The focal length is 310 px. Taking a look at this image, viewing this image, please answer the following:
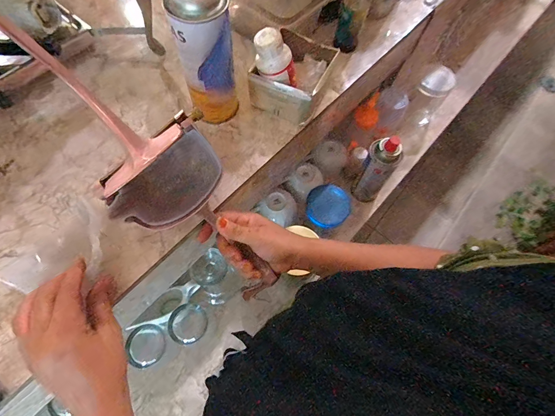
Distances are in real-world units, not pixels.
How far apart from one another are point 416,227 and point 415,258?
1.517 m

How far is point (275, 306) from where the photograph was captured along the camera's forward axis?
642 mm

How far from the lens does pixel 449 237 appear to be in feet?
5.806

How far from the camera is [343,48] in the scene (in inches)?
20.80

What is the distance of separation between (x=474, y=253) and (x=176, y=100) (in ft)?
1.449

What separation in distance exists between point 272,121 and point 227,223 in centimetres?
17.8

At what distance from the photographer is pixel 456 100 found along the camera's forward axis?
2.915 ft

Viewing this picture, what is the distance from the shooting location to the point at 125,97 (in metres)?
0.465

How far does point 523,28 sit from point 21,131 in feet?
5.517

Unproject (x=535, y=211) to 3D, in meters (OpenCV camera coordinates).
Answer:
(1.381, 0.020, 1.659)

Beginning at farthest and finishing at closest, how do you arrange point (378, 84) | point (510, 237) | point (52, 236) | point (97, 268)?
point (510, 237) → point (378, 84) → point (52, 236) → point (97, 268)

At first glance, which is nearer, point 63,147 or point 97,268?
point 97,268

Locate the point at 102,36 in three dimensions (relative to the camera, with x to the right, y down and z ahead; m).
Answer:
(-0.286, -0.280, 0.508)

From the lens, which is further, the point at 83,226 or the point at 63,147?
the point at 63,147

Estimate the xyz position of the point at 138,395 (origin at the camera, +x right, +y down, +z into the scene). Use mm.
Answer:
(-248, 336, 556)

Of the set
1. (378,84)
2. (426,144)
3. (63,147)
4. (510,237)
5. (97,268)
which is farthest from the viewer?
(510,237)

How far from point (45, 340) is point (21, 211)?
199 millimetres

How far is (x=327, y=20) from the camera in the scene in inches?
20.03

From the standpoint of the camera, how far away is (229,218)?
392 mm

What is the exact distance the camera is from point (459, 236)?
1726 millimetres

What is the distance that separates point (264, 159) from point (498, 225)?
5.454 ft

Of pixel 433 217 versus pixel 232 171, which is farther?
pixel 433 217

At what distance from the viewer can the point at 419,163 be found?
1.613m
